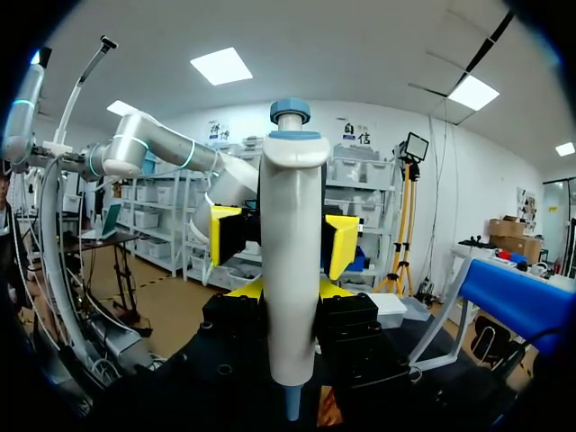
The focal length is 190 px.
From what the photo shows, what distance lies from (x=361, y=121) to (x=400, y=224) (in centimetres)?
150.7

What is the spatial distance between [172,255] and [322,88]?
2.924 m

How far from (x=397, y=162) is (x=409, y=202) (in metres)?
0.699

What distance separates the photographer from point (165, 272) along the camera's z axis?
2169 mm

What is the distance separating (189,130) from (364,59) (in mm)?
2847

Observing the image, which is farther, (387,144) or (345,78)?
(387,144)

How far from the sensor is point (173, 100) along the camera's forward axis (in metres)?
2.256

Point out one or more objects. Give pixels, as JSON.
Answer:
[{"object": "blue plunger cap", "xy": [290, 108]}]

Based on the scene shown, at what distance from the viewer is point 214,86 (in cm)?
206.3

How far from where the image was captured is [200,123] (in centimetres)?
268.4

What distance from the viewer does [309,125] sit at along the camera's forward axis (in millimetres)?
2350

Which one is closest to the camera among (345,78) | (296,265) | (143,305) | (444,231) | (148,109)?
(296,265)

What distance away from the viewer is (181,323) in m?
1.229

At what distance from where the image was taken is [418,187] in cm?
207.8

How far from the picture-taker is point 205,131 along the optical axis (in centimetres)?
265.1

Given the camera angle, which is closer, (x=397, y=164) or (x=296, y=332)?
(x=296, y=332)

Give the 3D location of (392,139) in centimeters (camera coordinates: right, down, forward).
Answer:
(134.4, -94.9, 214.7)

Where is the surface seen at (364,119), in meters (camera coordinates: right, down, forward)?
(0.984, -1.227, 2.216)
